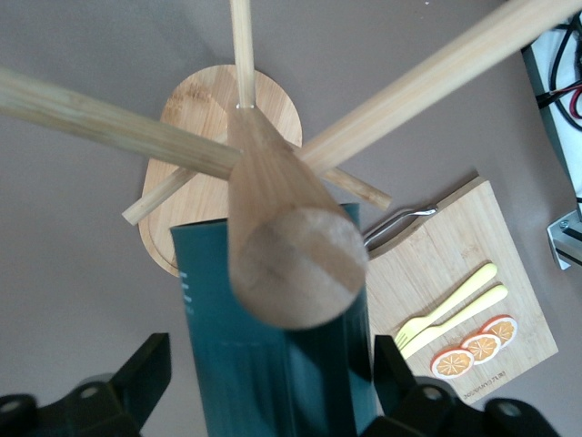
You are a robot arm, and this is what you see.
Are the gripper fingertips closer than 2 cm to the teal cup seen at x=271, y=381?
no
